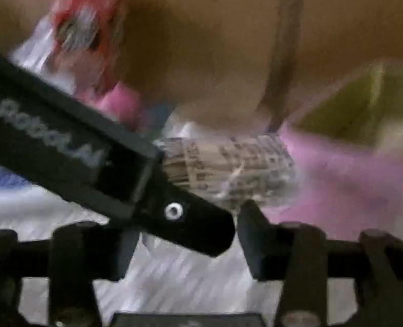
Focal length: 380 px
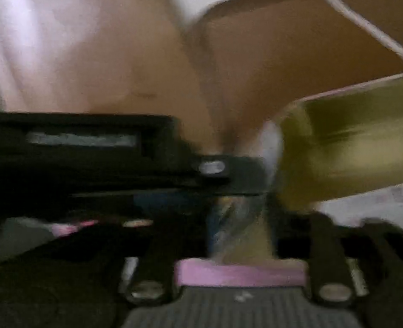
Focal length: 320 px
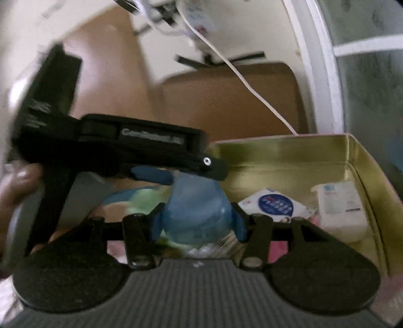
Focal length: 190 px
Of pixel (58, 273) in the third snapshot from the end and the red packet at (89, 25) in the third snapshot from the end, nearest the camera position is pixel (58, 273) in the third snapshot from the end.
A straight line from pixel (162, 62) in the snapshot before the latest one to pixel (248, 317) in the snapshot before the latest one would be 48.3 cm long.
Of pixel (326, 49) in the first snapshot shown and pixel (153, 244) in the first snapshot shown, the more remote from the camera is pixel (326, 49) in the first snapshot shown.
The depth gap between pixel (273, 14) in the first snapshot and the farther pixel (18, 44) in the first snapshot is 14.1 cm.
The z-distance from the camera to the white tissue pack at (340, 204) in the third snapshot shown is 17.7 cm.
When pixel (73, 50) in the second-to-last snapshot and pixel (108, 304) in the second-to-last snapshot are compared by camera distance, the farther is pixel (73, 50) in the second-to-last snapshot.
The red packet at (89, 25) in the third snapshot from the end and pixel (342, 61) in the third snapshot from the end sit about 35.7 cm from each other.
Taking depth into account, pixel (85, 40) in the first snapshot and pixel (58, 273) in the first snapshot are 48.1 cm apart.
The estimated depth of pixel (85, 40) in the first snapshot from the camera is 49.4 cm.
